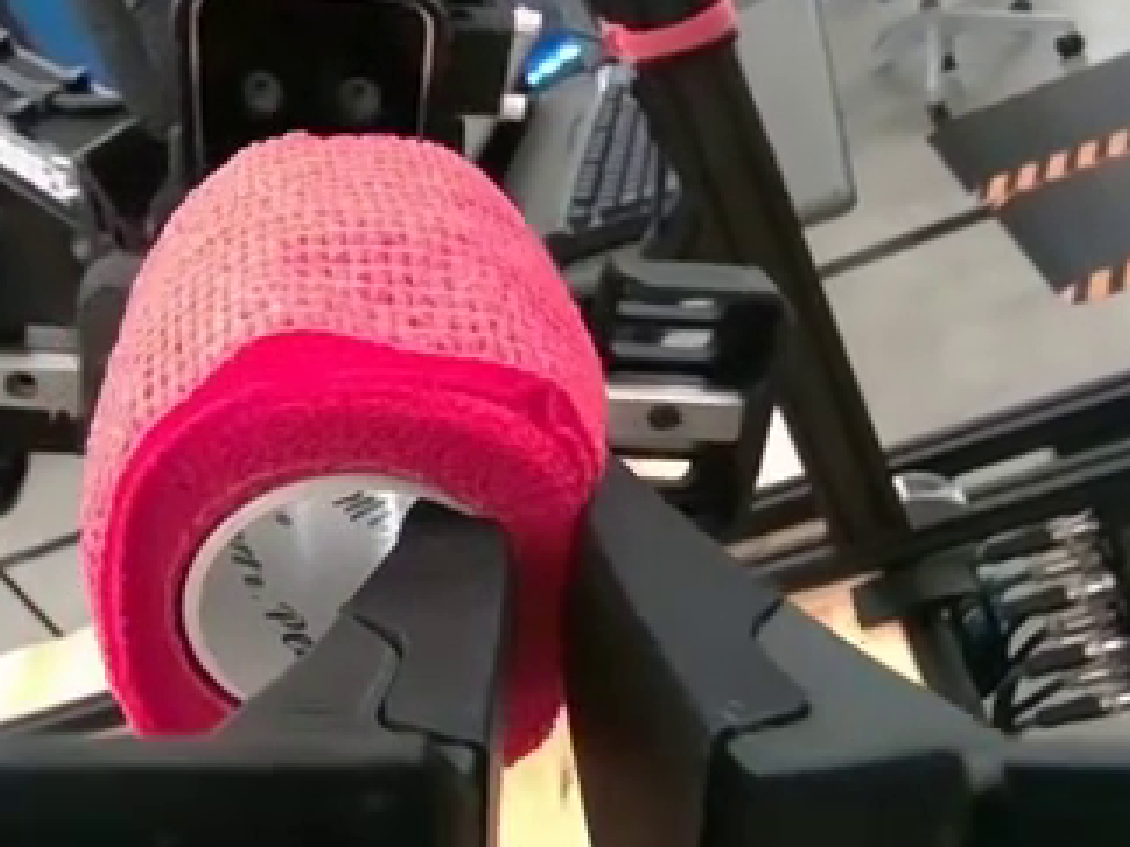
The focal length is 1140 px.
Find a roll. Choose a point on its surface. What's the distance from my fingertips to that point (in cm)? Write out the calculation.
Where the fingertips would meet: at (526, 531), depth: about 11.0 cm
Roll: at (348, 432), depth: about 9.4 cm
Forward = object depth - fingertip depth = 9.4 - 11.0 = -1.6 cm
Right of the fingertips: about -1.6 cm
Down from the fingertips: about -1.1 cm
Distance = sqrt(forward^2 + right^2 + down^2) = sqrt((-1.6)^2 + (-1.6)^2 + (-1.1)^2) = 2.5 cm
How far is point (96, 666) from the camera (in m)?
0.85
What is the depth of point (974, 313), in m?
2.14
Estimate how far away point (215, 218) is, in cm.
11.7
